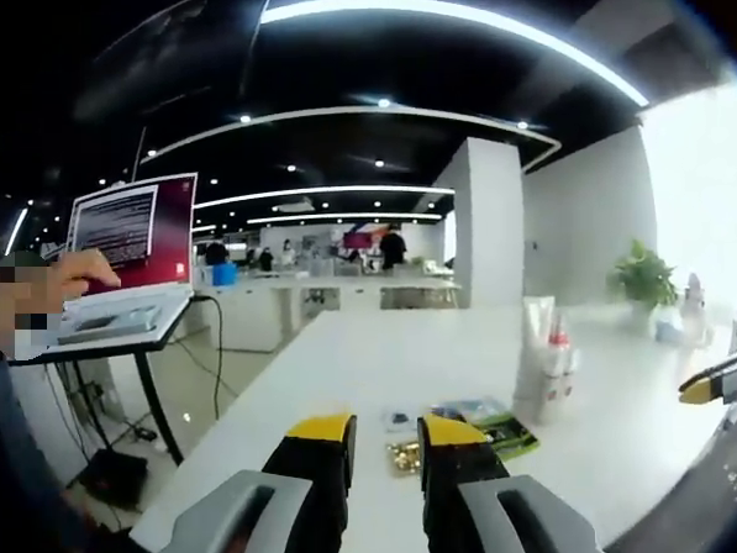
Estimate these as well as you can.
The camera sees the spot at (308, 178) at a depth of 473 cm.
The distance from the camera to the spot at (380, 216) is 515 cm.
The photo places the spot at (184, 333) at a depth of 299 cm.
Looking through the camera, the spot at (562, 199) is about 248 cm away.
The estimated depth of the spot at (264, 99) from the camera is 221 cm.
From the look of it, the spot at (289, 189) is 496 cm from the camera.
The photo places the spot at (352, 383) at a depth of 48 cm.
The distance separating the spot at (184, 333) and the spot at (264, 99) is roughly 317 cm.
